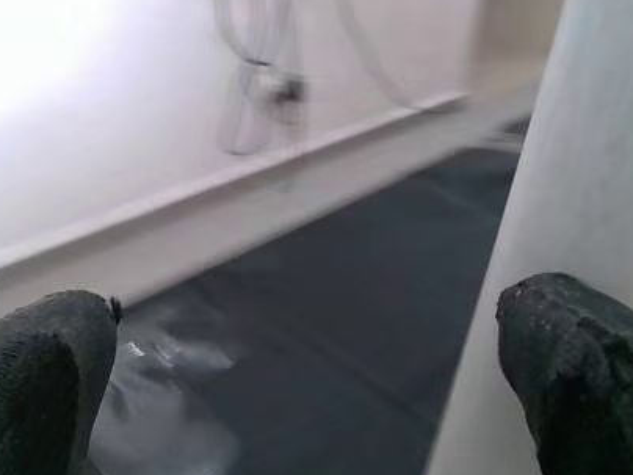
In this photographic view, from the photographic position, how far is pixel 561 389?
0.267ft

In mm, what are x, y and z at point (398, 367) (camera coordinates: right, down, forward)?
(42, 66, 327)

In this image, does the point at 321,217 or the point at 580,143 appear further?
the point at 321,217

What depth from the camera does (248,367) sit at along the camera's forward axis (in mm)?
318

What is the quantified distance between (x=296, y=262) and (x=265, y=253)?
0.022 m

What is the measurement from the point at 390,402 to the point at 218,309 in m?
0.111

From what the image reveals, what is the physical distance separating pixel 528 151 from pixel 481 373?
0.039 meters

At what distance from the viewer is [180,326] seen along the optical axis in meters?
0.340

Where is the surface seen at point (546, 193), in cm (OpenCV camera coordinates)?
(3.5, -0.7, 10.2)

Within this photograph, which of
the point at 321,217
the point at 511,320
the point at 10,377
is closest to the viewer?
the point at 10,377

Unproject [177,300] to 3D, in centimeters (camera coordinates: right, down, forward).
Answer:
(-7.9, 3.6, 36.2)

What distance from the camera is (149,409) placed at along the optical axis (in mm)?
286

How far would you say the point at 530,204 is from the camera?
10.5 centimetres

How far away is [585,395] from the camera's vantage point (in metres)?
0.077

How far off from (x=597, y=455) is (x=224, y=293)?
0.309 meters

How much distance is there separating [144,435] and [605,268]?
226 mm

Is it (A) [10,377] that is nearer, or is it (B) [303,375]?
(A) [10,377]

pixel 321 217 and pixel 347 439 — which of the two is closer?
pixel 347 439

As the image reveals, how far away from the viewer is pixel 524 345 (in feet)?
0.300

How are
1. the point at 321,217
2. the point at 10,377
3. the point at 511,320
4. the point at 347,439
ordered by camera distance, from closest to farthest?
the point at 10,377 → the point at 511,320 → the point at 347,439 → the point at 321,217

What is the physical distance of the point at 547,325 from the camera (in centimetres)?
8.7

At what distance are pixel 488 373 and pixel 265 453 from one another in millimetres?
181

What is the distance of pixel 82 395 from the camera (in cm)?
8.0
